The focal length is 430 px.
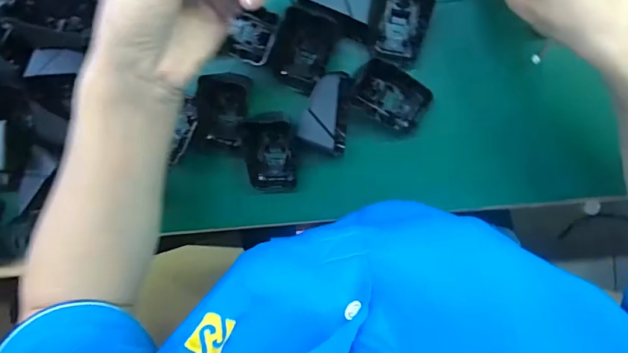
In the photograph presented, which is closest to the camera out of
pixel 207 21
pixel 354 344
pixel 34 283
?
pixel 354 344

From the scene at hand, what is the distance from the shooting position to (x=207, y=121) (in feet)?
1.305

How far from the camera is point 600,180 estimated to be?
352mm

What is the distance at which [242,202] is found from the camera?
0.410m

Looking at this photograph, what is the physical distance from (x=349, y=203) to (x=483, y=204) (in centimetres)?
12.2

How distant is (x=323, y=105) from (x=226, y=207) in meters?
0.139

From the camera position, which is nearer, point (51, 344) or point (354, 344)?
point (354, 344)

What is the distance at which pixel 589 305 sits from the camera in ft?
0.719

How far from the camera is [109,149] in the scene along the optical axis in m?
0.274

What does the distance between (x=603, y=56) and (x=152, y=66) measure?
0.892 ft

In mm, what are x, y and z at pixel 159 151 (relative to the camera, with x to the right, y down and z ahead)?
(-106, -18, 300)

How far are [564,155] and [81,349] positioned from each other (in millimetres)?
385

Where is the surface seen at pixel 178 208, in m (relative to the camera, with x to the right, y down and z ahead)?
(-0.125, 0.030, 0.400)

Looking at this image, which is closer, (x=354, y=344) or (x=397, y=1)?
(x=354, y=344)

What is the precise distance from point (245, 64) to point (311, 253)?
191 mm

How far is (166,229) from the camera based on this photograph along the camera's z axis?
39.8cm

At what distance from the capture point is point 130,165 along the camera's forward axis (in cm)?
28.8

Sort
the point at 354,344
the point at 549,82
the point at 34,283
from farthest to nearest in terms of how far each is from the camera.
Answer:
1. the point at 549,82
2. the point at 34,283
3. the point at 354,344

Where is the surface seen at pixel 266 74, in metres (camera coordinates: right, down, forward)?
(-0.041, -0.088, 0.376)

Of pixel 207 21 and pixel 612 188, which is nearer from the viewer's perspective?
pixel 207 21

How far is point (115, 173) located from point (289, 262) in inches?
5.25

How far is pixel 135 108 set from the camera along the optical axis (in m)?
0.264

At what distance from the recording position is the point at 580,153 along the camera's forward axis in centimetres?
35.8
